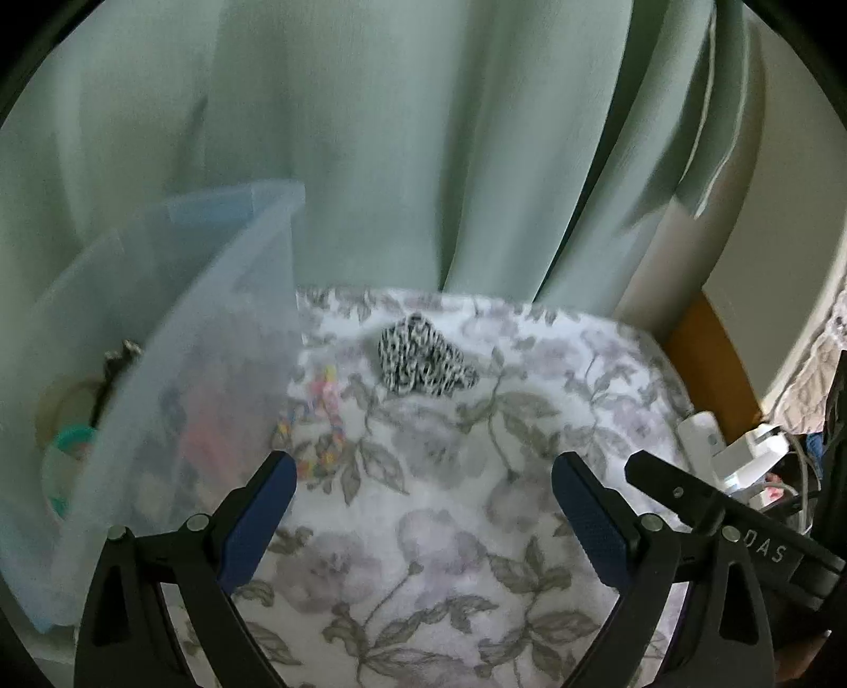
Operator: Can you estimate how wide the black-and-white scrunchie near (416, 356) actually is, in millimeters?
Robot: 71 mm
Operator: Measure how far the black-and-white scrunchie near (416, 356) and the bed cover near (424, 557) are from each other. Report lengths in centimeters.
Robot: 16.0 cm
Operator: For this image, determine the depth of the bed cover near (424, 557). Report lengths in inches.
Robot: 7.6 in
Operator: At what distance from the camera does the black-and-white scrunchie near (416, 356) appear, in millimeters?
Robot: 276 mm
